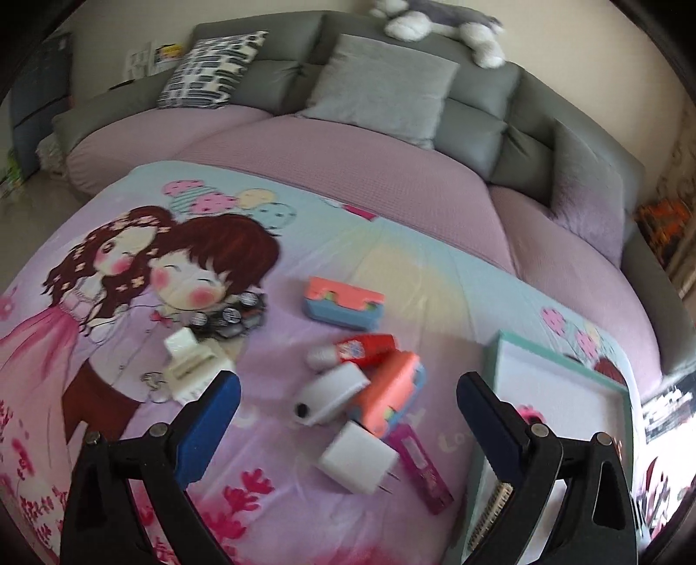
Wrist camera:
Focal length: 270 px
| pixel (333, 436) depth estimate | 18 centimetres |
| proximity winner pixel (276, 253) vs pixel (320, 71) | Pixel (276, 253) |
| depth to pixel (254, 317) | 20 centimetres |
